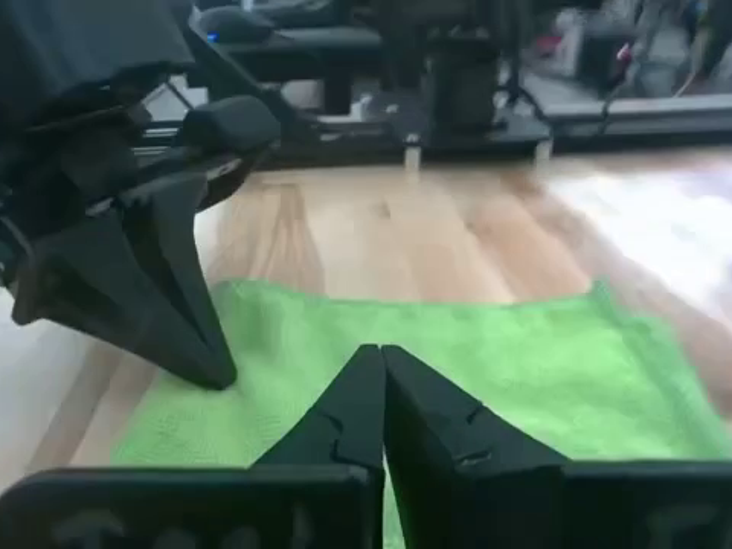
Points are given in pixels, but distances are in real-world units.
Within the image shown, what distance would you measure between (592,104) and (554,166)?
10.1 cm

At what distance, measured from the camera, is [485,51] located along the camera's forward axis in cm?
39.1

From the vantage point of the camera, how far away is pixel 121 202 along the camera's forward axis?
170 millimetres

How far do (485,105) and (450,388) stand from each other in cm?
37.3

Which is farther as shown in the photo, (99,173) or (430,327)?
(430,327)

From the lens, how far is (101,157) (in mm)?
167

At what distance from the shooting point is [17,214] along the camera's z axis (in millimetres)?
154

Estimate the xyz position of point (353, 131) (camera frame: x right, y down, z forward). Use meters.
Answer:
(-0.012, -0.119, 0.416)

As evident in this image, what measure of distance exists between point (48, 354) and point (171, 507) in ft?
0.680

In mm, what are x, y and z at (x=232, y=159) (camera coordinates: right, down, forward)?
(-61, -52, 223)

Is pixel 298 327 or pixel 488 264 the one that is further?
pixel 488 264

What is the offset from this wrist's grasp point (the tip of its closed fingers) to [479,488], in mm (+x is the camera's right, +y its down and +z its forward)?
(10, 4, -54)

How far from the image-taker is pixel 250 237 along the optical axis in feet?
0.980

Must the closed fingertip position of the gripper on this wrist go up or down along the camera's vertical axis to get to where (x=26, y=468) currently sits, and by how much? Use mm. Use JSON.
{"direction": "down", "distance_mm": 44}

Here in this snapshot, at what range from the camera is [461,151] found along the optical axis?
41.1 cm

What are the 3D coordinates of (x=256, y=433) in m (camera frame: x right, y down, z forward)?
(-0.038, 0.055, 0.168)

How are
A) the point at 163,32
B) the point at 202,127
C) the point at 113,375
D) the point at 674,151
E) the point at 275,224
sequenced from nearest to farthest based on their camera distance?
the point at 163,32 < the point at 113,375 < the point at 202,127 < the point at 275,224 < the point at 674,151

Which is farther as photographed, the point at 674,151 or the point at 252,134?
the point at 674,151

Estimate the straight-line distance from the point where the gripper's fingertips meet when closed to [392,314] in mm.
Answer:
120

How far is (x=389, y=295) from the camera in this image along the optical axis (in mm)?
245

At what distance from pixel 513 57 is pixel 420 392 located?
0.376 meters

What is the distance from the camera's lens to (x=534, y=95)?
45.3cm

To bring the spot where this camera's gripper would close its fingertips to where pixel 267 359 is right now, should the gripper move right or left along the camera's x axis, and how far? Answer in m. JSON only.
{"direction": "left", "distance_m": 0.043}

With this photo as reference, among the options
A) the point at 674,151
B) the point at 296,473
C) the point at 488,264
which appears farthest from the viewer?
the point at 674,151

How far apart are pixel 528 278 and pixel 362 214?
0.118 m

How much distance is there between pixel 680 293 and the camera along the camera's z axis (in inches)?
9.73

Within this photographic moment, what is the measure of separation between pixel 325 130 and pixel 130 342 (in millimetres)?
279
